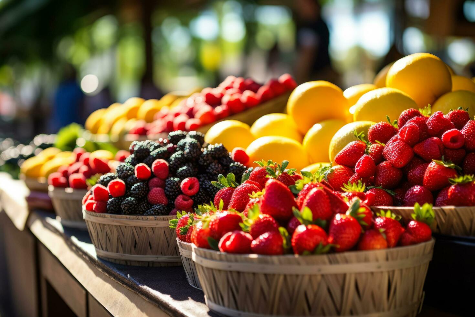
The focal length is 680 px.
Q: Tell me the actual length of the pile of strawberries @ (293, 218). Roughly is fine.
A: 9 in
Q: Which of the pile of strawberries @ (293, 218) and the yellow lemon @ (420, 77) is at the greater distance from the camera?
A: the yellow lemon
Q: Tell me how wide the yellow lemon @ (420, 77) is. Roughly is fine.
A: 3 in
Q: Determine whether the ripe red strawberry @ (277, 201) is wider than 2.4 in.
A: no
